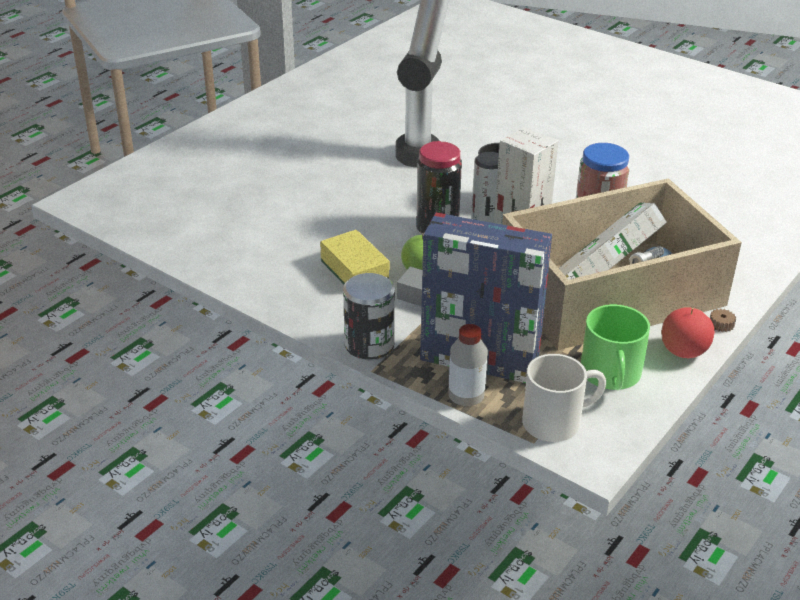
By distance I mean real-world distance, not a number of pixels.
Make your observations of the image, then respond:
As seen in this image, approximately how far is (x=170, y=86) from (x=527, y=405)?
101.76 inches

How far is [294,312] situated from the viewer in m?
1.747

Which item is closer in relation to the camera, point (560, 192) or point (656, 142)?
point (560, 192)

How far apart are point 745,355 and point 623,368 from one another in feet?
4.072

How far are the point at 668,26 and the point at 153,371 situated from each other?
252.5cm

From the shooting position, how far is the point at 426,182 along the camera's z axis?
184.9cm

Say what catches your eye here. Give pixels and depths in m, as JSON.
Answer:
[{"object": "gear", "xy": [723, 320], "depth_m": 1.713}, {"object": "mug", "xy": [557, 407], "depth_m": 1.485}]

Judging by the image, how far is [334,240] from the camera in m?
1.836

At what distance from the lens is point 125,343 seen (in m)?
2.690

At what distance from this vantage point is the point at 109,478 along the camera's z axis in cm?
233.8

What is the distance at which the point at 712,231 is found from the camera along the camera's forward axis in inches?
68.65

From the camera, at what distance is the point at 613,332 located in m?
1.654

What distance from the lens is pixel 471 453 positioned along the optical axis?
240.6 centimetres

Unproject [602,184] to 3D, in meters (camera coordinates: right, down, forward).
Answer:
(0.333, -0.190, 1.862)

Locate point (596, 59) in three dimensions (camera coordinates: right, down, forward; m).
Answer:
(0.431, -0.528, 2.482)

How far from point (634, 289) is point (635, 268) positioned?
0.039 m

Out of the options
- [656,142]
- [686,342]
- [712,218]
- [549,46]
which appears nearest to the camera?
[686,342]

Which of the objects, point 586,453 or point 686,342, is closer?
point 586,453
